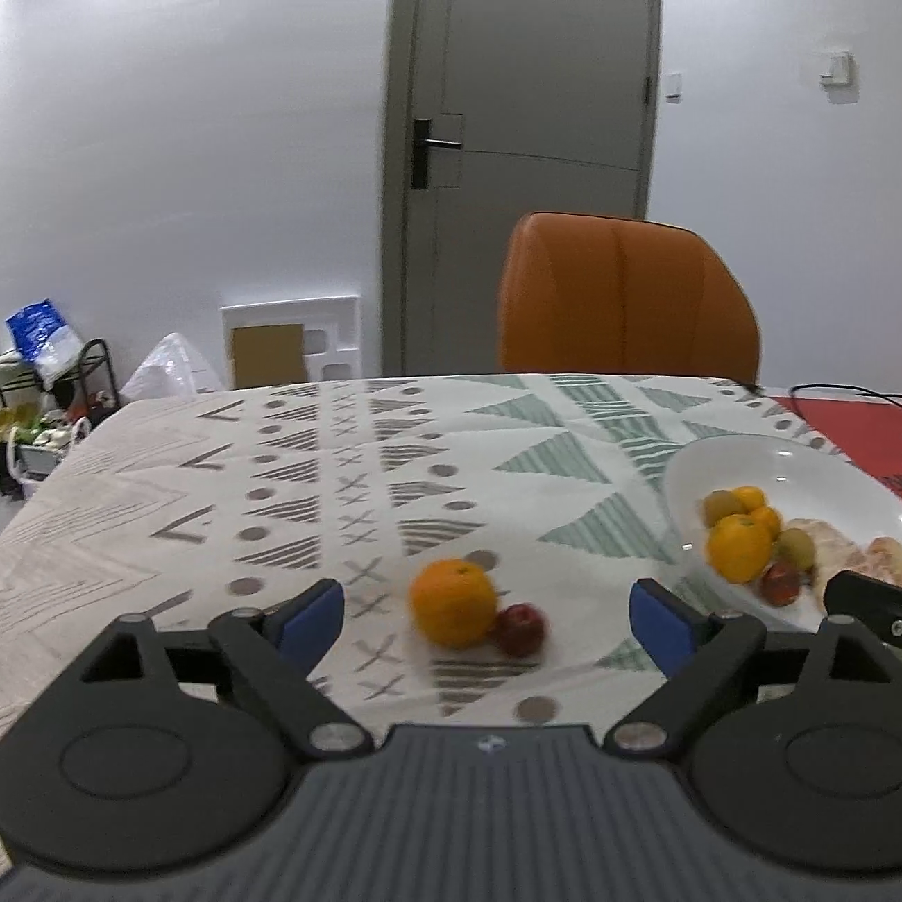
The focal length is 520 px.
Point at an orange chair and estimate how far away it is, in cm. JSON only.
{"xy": [626, 306], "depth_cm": 79.0}
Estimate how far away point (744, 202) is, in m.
1.112
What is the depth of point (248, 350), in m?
1.505
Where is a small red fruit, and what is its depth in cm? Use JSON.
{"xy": [520, 628], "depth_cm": 22.2}
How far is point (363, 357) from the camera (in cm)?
166.1
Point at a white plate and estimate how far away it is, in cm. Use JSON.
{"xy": [841, 479], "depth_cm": 32.0}
